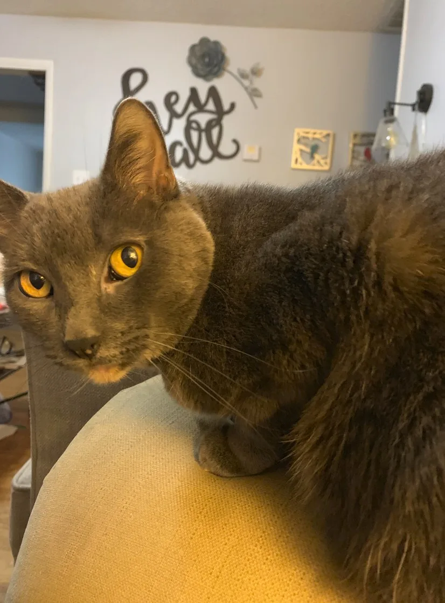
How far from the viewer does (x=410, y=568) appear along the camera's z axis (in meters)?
0.47

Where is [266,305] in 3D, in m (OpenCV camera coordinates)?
(0.06, 0.01, 0.59)

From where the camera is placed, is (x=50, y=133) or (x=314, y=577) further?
(x=50, y=133)

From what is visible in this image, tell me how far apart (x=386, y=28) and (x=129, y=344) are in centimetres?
324

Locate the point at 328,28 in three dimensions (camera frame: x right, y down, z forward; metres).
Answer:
(0.72, -1.84, 3.04)

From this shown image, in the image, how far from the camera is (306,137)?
10.2 feet

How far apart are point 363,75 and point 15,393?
2.97 metres

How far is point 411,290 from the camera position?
1.68 ft

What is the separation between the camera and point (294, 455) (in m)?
0.59

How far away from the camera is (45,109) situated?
10.6ft

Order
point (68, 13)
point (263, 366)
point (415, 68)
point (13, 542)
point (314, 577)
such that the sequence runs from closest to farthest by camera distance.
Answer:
point (314, 577), point (263, 366), point (13, 542), point (415, 68), point (68, 13)

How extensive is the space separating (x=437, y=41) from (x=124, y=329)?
6.57 feet

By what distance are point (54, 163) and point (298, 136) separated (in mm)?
1766

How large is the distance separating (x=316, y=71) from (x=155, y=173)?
2875 millimetres

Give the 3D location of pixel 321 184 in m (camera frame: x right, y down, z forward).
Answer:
(0.15, -0.18, 0.70)

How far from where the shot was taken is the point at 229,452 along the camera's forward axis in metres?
0.67

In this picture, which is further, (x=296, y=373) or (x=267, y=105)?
(x=267, y=105)

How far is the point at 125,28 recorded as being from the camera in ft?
10.2

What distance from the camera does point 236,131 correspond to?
3.16 metres

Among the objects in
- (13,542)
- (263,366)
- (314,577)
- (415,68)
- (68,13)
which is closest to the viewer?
(314,577)

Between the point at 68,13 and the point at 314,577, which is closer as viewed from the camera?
the point at 314,577

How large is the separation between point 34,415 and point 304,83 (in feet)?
9.66

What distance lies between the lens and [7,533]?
4.64 feet
